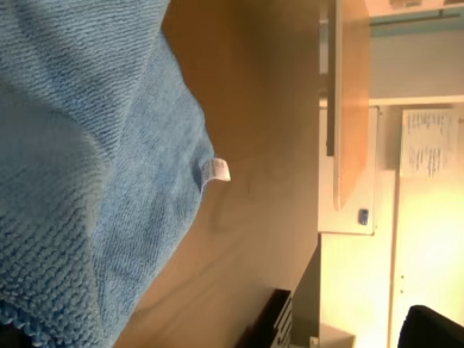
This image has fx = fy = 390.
Measure how far the small white tag at x=214, y=171 is from the gripper's fingertips. In centimeters, please.
approximately 23.4 cm

